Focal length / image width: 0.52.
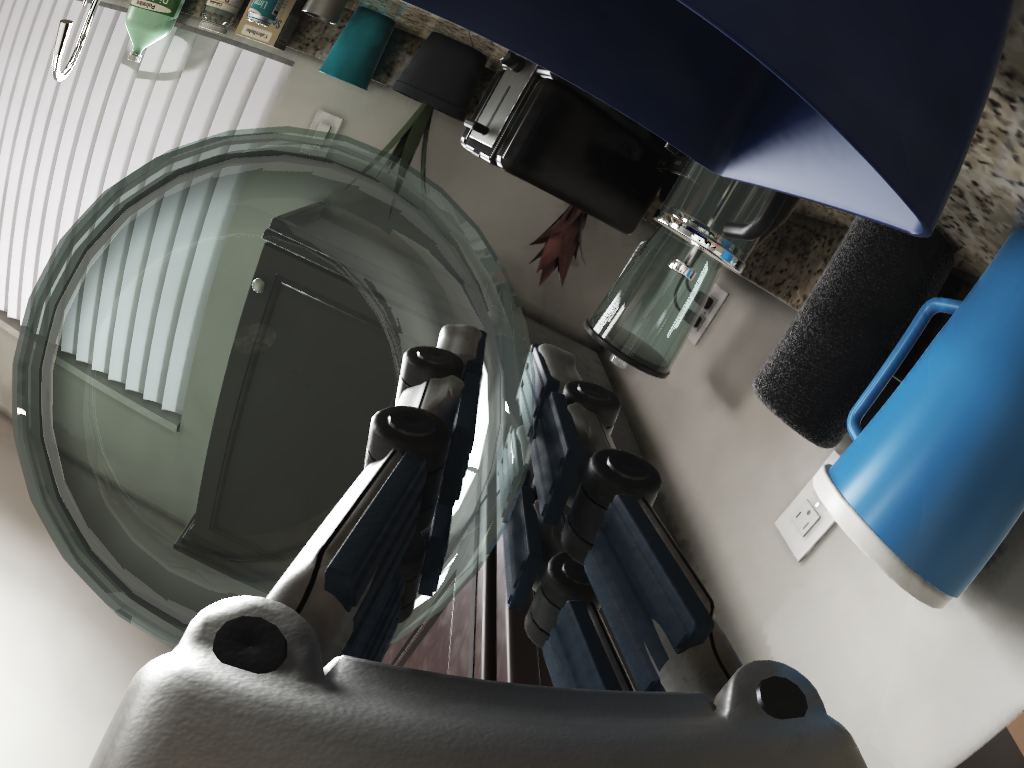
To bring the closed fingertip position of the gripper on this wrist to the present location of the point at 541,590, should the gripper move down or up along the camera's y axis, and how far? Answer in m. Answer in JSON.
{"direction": "down", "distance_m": 0.031}

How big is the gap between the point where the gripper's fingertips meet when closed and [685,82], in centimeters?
22.0

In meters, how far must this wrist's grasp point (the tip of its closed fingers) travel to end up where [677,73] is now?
0.22

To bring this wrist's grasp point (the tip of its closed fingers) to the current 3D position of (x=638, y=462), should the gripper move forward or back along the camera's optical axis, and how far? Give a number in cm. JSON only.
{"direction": "back", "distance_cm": 4.7}

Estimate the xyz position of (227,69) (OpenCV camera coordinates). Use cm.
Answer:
(-77.2, -85.3, 111.8)

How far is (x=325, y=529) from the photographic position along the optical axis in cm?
7.0

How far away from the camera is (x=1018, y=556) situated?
0.28 m

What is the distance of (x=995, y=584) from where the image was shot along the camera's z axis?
0.950 ft

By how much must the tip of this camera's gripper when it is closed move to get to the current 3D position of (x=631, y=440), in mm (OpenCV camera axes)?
(240, 96, 871)

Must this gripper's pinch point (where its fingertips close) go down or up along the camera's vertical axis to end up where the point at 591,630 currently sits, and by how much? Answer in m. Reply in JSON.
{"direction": "down", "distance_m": 0.034}

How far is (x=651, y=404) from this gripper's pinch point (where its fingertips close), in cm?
93.7

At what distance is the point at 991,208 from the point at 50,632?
212.2cm

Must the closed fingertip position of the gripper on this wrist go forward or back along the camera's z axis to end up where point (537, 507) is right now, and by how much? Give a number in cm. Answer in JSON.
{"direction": "back", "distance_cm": 1.9}

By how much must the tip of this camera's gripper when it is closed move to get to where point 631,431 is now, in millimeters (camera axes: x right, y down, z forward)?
(250, 82, 914)

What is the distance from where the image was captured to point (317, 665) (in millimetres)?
45

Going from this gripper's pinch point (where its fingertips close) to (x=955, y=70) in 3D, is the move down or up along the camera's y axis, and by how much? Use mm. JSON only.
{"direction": "up", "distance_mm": 104}

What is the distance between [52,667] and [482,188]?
1852mm

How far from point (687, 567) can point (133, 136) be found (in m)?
1.75

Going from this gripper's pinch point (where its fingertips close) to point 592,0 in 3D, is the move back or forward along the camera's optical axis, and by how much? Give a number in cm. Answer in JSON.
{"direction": "forward", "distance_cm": 6.9}

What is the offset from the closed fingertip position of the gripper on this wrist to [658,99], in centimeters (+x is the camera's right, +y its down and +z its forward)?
(8.3, -16.4, 9.6)
